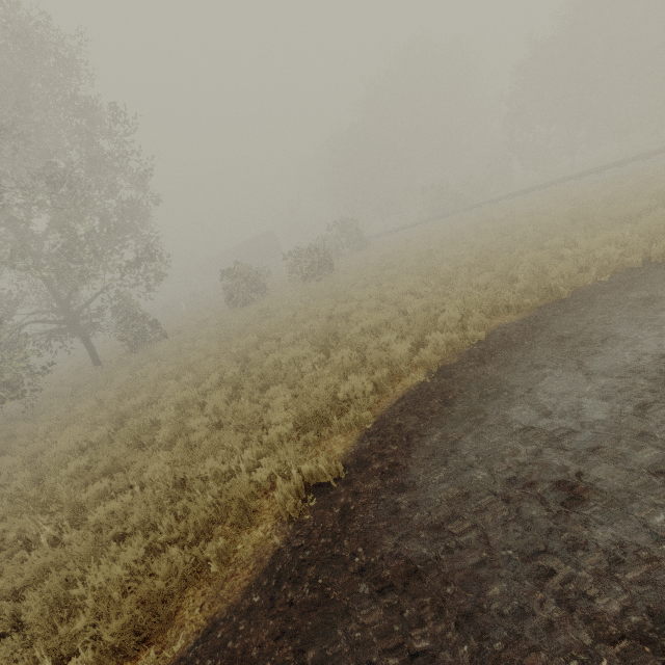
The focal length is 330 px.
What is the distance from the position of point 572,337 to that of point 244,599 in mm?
6460

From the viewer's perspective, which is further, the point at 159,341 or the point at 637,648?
the point at 159,341

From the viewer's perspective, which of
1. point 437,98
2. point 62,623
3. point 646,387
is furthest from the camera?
point 437,98

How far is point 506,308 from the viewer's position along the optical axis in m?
7.76

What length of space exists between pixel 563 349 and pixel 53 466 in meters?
10.6

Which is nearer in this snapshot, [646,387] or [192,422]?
[646,387]

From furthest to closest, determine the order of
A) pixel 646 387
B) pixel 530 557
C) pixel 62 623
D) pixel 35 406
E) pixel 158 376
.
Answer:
pixel 35 406 > pixel 158 376 > pixel 646 387 > pixel 62 623 > pixel 530 557

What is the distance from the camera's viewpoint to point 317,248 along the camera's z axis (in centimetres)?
2109

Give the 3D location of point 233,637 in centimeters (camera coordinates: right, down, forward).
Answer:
(-96, 296, 323)

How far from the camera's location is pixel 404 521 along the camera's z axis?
3.78 m

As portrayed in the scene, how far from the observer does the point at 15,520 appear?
5852mm

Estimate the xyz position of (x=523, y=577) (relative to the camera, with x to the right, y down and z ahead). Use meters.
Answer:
(1.66, 2.13, 2.89)

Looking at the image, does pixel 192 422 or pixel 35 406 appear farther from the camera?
pixel 35 406

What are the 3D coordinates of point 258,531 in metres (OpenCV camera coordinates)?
(-0.97, 2.59, 4.34)

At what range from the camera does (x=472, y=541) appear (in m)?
3.32

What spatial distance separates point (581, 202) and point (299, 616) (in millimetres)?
19009

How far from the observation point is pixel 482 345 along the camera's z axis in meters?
6.86

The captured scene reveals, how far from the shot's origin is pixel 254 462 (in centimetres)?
550

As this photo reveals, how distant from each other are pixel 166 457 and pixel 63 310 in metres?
16.3

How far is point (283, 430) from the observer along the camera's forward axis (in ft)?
17.8
